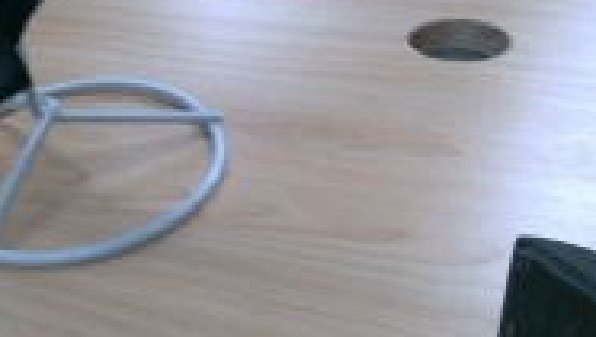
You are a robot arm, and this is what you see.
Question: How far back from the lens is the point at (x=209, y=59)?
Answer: 38 cm

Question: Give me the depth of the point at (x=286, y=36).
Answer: 39 cm

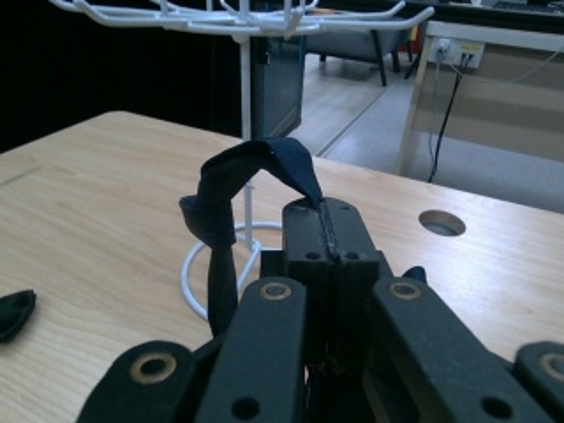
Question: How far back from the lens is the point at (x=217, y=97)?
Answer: 140 cm

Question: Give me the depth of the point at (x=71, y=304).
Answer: 30 cm

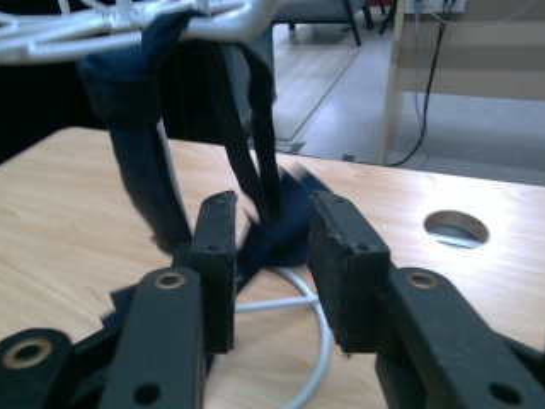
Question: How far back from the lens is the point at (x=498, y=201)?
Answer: 35 cm

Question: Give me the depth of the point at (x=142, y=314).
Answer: 6 cm

